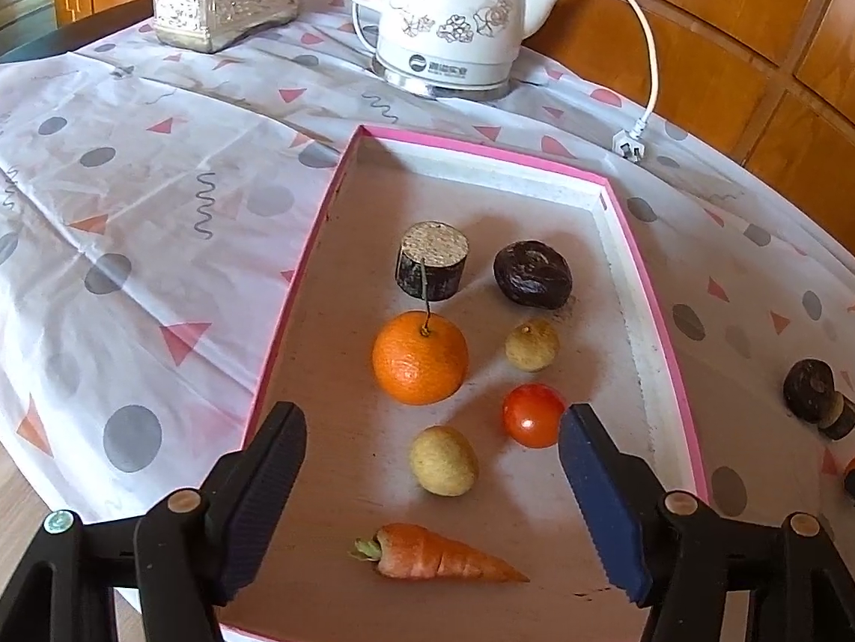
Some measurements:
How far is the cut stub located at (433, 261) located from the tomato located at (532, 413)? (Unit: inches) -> ~3.5 in
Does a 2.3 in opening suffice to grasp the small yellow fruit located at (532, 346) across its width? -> Yes
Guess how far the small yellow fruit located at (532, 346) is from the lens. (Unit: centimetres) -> ~20.7 cm
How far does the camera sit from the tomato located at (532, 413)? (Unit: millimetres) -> ~182 mm
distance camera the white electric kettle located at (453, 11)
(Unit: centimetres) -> ~36.3 cm
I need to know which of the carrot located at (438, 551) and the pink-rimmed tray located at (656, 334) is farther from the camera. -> The pink-rimmed tray
